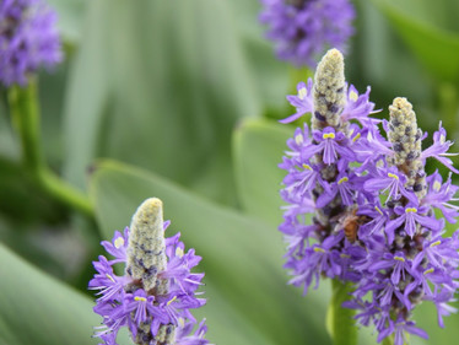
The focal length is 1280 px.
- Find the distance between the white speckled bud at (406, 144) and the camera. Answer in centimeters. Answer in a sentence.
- Its depth is about 35.9 cm.
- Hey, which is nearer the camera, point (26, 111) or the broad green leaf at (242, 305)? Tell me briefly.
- the broad green leaf at (242, 305)
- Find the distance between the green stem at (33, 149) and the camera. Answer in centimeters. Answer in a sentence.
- Its depth is about 59.7 cm.
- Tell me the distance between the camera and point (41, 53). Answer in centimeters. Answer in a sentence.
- It's 56.2 cm away.
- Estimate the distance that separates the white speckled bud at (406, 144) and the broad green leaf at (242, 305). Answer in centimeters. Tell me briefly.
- Somewhere around 15.4 cm.
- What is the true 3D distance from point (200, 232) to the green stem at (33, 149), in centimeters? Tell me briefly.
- Roughly 13.9 cm in a straight line.
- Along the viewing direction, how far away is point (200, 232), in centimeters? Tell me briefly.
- Looks like 49.6 cm.
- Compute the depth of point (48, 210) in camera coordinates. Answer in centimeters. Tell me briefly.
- 73.8 cm, roughly.
